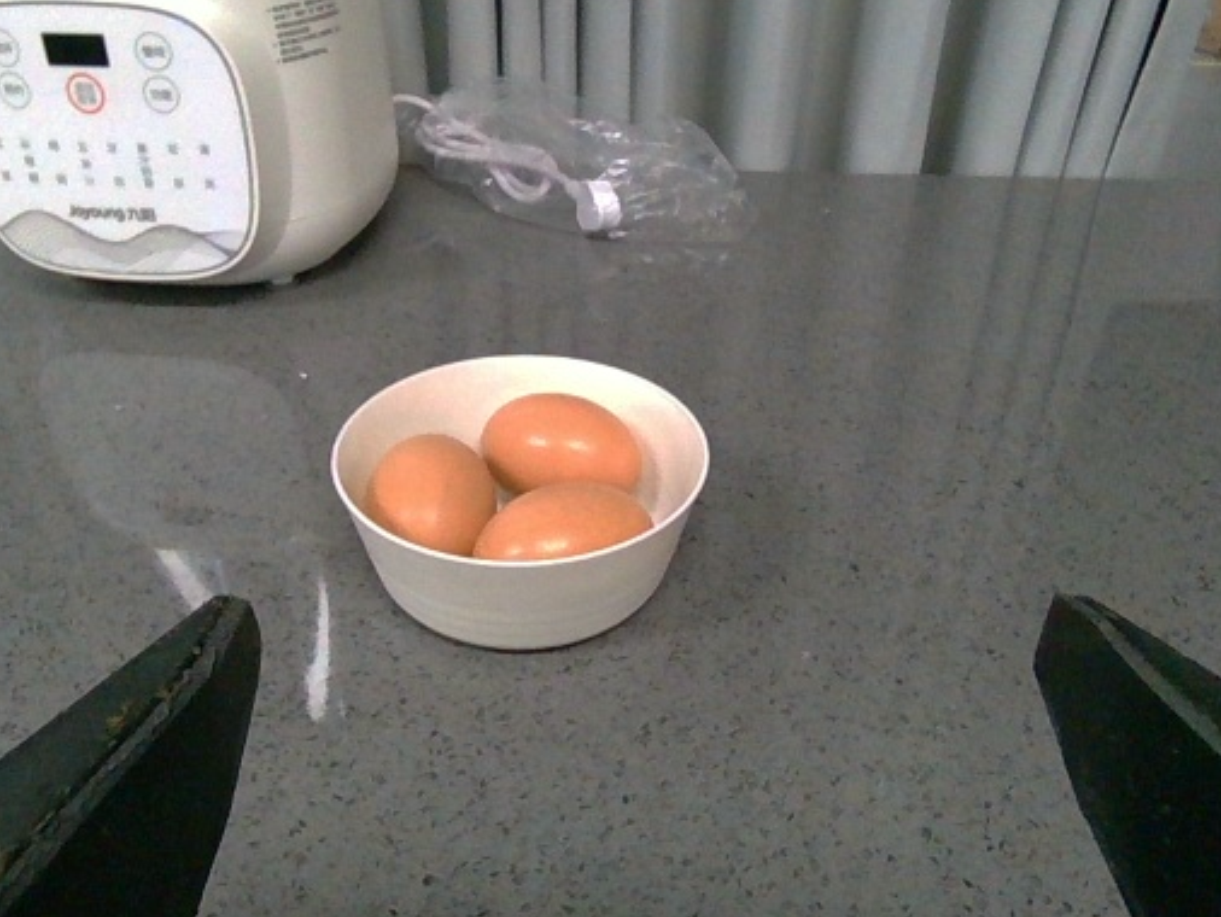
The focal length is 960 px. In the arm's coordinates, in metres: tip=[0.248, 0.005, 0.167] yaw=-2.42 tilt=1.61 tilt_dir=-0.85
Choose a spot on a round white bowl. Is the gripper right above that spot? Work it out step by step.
Round white bowl: at (517, 565)
Going straight down, the gripper lands: below the image
Error right in the image: about -0.020 m
Error up in the image: about 0.130 m
Image right, in the arm's axes = (cos(yaw), sin(yaw)) = (cos(-2.42), sin(-2.42)) = (-0.751, -0.661)
Image up, in the arm's axes = (-sin(yaw), cos(yaw)) = (0.661, -0.751)
Move = error right * image right + error up * image up = -0.020 * (-0.751, -0.661) + 0.130 * (0.661, -0.751) = (0.101, -0.084) m
Goal = tip + move = (0.248, 0.005) + (0.101, -0.084) = (0.349, -0.079) m
Length of the move = sqrt(0.101^2 + (-0.084)^2) = 0.131 m
Lined up (within 0.02 m)? 0.131 >= 0.02, so no
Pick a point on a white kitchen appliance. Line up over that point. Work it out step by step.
White kitchen appliance: at (150, 80)
Going straight down, the gripper lands: below the image
Error right in the image: about -0.192 m
Error up in the image: about 0.370 m
Image right, in the arm's axes = (cos(yaw), sin(yaw)) = (cos(-2.42), sin(-2.42)) = (-0.751, -0.661)
Image up, in the arm's axes = (-sin(yaw), cos(yaw)) = (0.661, -0.751)
Move = error right * image right + error up * image up = -0.192 * (-0.751, -0.661) + 0.370 * (0.661, -0.751) = (0.389, -0.151) m
Goal = tip + move = (0.248, 0.005) + (0.389, -0.151) = (0.637, -0.146) m
Length of the move = sqrt(0.389^2 + (-0.151)^2) = 0.417 m
Lined up already (within 0.02 m)? 0.417 >= 0.02, so no
